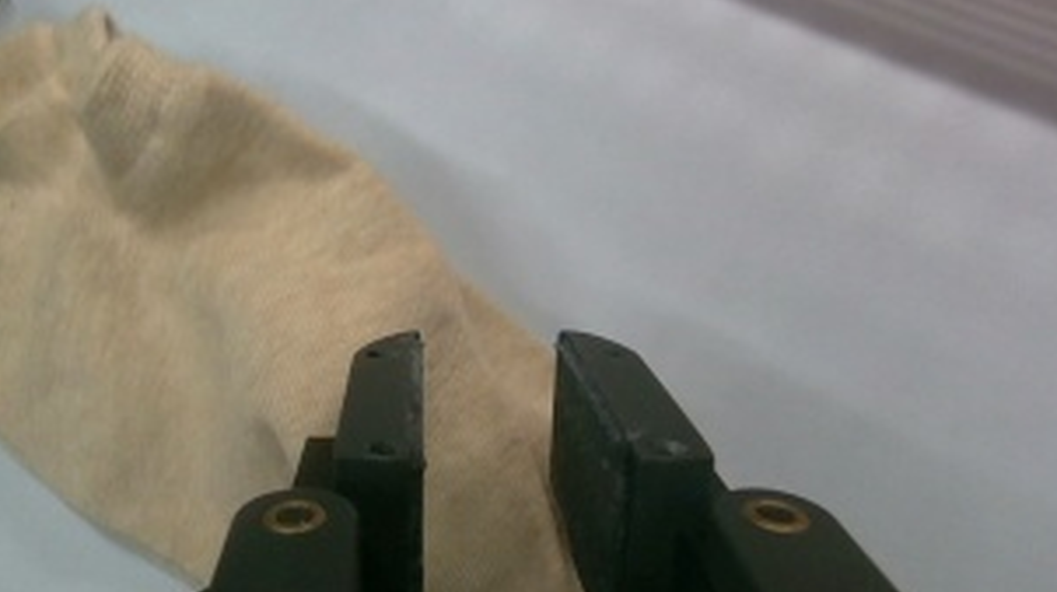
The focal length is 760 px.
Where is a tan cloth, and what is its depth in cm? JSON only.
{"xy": [155, 257], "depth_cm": 14.2}
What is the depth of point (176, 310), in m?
0.137
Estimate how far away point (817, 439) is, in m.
0.127
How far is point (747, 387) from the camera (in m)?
0.132
